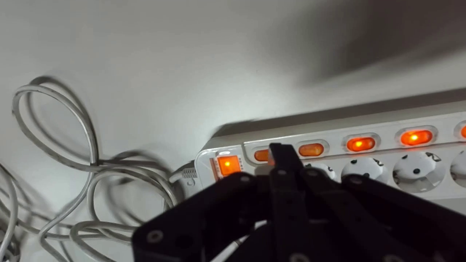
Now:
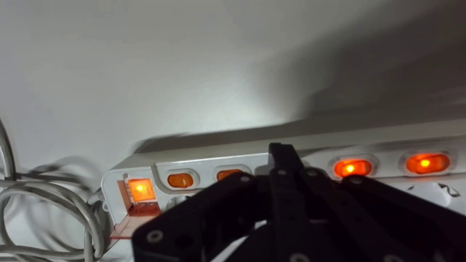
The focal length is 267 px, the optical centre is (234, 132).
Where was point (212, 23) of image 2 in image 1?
[288, 24]
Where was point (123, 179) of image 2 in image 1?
[213, 157]
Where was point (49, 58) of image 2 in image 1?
[138, 59]
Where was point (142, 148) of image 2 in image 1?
[219, 132]
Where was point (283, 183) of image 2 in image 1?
on the gripper
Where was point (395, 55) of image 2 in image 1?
[443, 46]
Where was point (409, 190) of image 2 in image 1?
[457, 153]
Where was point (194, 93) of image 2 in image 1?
[269, 83]
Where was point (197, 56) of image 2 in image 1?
[274, 52]
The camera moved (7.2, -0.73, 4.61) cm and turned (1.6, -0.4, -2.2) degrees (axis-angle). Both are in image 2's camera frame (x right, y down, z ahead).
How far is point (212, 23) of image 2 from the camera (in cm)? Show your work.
Same point in image 1: (288, 24)
Lens distortion: small
With the camera's turn undone = (288, 24) rotated by (-1.6, 0.4, 2.2) degrees = (293, 35)
Parallax in x = 293 − 212 = 81 px
Pixels from centre = 293 − 234 = 59 px
Depth = (focal length × move right − pixels from centre × move ahead) ÷ parallax = (267 × 7.2 − 59 × 4.61) ÷ 81 = (1922.4 − 271.99) ÷ 81 = 1650.41 ÷ 81 = 20.4 cm
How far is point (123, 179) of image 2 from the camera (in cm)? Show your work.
Same point in image 1: (213, 157)
Lens distortion: small
With the camera's turn undone = (213, 157) rotated by (-1.6, 0.4, 2.2) degrees = (214, 164)
Parallax in x = 214 − 123 = 91 px
Pixels from centre = 214 − 234 = -20 px
Depth = (focal length × move right − pixels from centre × move ahead) ÷ parallax = (267 × 7.2 − (-20) × 4.61) ÷ 91 = (1922.4 − (-92.2)) ÷ 91 = 2014.6 ÷ 91 = 22.1 cm
